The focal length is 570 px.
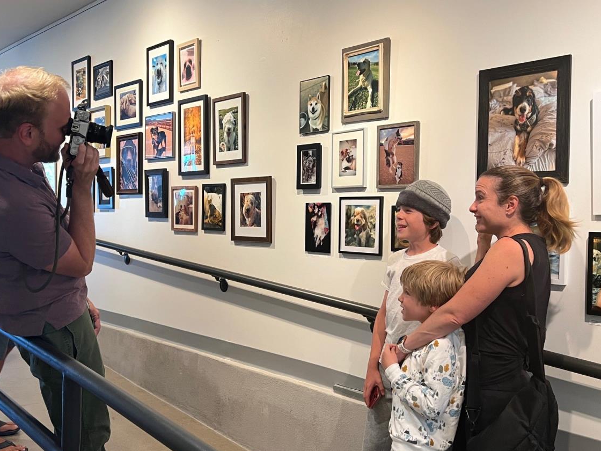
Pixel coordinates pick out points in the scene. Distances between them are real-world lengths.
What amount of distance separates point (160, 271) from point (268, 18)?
196 centimetres

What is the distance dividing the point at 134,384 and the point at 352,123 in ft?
8.86

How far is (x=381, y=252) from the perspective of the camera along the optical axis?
264cm

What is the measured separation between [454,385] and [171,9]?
326 centimetres

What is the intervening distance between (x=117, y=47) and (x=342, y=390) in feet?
10.7

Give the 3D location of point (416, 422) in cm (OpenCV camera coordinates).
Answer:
(39, 66, 187)

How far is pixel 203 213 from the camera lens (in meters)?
3.77

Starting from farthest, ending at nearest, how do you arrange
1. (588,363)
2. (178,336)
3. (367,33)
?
(178,336), (367,33), (588,363)

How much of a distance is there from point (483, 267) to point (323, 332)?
1363 millimetres

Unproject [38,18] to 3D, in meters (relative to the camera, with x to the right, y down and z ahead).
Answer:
(-2.36, -1.87, 5.29)

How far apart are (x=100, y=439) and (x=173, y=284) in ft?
7.61

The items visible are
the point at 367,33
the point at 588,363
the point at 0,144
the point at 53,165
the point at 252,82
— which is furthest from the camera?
the point at 53,165

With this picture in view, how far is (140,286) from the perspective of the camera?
4.40m

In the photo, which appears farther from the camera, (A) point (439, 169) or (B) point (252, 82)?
(B) point (252, 82)

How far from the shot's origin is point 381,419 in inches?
90.8

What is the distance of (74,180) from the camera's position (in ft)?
5.35

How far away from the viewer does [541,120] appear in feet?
6.76

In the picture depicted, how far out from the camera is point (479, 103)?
88.8 inches

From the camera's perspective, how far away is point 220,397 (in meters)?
3.53

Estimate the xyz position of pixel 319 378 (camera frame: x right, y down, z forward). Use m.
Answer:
(0.10, 0.81, 3.00)

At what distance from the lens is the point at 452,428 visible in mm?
1864

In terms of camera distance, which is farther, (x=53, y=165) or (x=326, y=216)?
(x=53, y=165)

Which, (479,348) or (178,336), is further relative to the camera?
(178,336)
